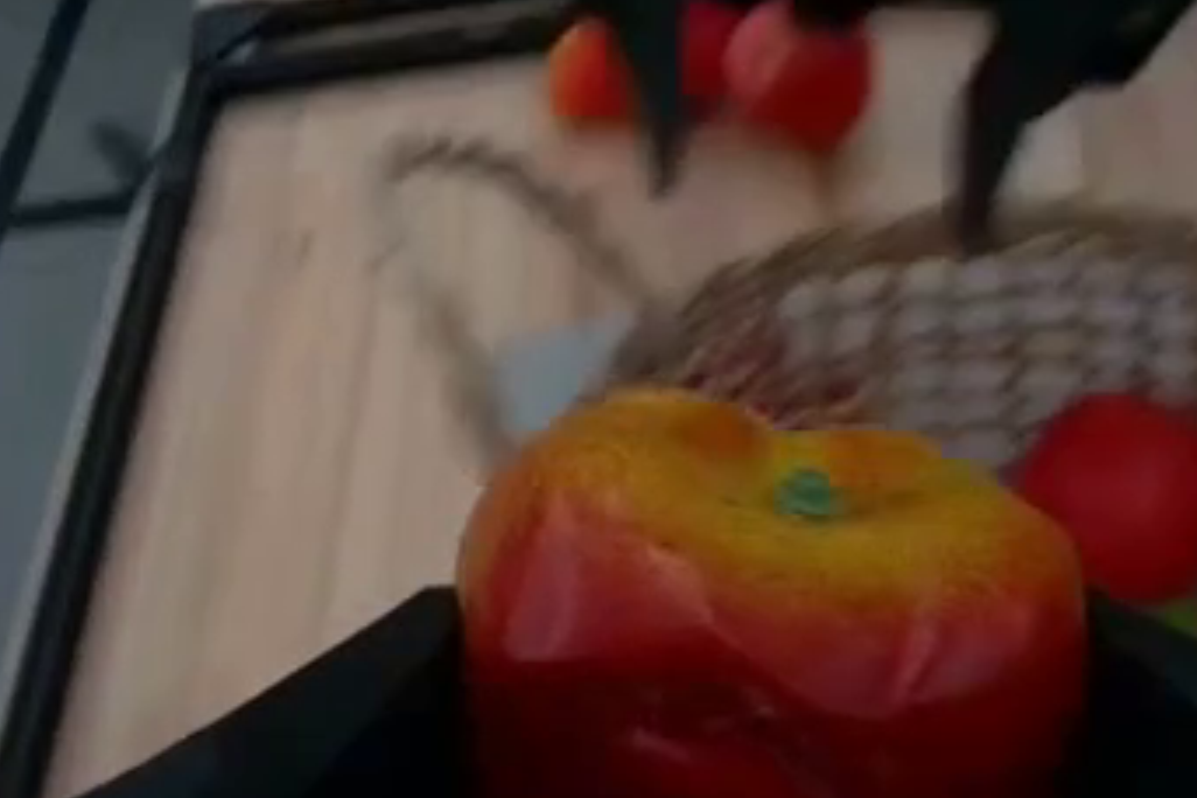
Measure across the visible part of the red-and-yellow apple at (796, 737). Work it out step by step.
Physical size ≈ 4.9 cm
Edges: (462, 673), (1060, 789)
Apparent size = √((1060 - 462)² + (789 - 673)²) = 609 px
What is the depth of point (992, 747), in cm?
8.5
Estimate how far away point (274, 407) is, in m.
0.62
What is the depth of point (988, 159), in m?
0.29
